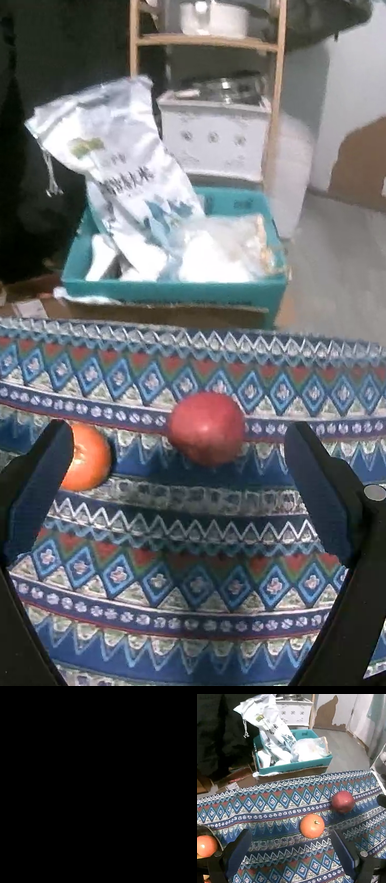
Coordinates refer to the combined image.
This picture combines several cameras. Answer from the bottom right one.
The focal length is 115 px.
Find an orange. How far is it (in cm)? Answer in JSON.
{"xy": [312, 825], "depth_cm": 27.1}
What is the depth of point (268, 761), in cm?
49.7
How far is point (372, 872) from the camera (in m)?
0.049
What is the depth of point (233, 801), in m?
0.311
